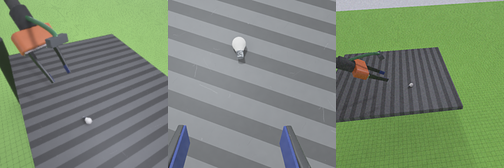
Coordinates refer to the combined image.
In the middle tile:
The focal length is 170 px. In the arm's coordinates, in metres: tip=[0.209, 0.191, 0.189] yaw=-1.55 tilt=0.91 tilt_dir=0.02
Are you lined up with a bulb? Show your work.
Bulb: at (239, 46)
Where the gripper would land if lowered straight down: (234, 136)
Offset right in the picture ≈ 0.005 m
Offset up in the picture ≈ 0.139 m
Picture right, in the arm's axes = (cos(yaw), sin(yaw)) = (cos(-1.55), sin(-1.55)) = (0.021, -1.000)
Picture up, in the arm's axes = (-sin(yaw), cos(yaw)) = (1.000, 0.021)
Move = offset right · picture right + offset up · picture up = 0.005 · (0.021, -1.000) + 0.139 · (1.000, 0.021) = (0.139, -0.002) m
Target = tip + move = (0.209, 0.191) + (0.139, -0.002) = (0.348, 0.189) m
Distance to move = √(0.139² + (-0.002)²) = 0.139 m
Lined up (within 0.02 m)? 0.139 ≥ 0.02, so no
